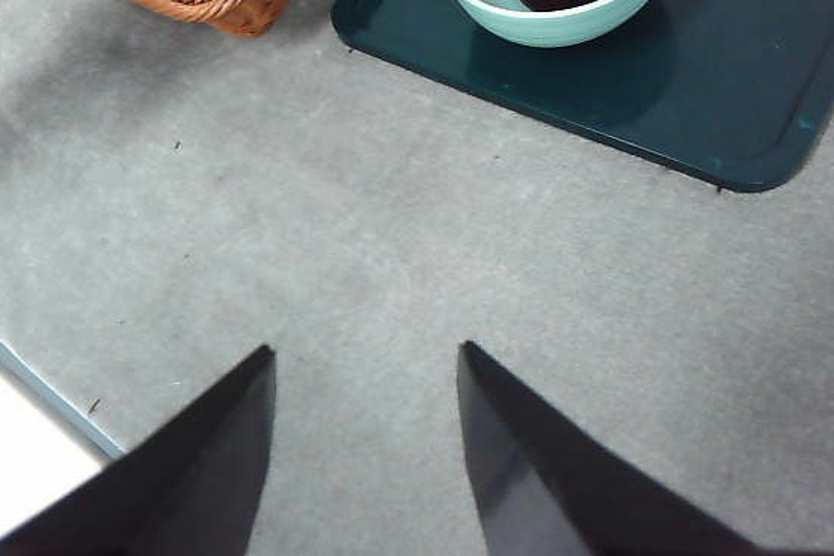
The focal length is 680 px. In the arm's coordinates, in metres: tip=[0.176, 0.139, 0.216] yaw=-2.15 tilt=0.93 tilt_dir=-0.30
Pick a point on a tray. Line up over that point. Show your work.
Tray: at (712, 71)
Spot straight below the gripper: (525, 492)
Error right in the picture ≈ 0.111 m
Error up in the picture ≈ 0.185 m
Picture right, in the arm's axes = (cos(yaw), sin(yaw)) = (cos(-2.15), sin(-2.15)) = (-0.547, -0.837)
Picture up, in the arm's axes = (-sin(yaw), cos(yaw)) = (0.837, -0.547)
Move = error right · picture right + error up · picture up = 0.111 · (-0.547, -0.837) + 0.185 · (0.837, -0.547) = (0.094, -0.194) m
New position = tip + move = (0.176, 0.139) + (0.094, -0.194) = (0.270, -0.055) m
Length of the move = √(0.094² + (-0.194)²) = 0.216 m
Lined up before the move (within 0.02 m)? 0.216 ≥ 0.02, so no
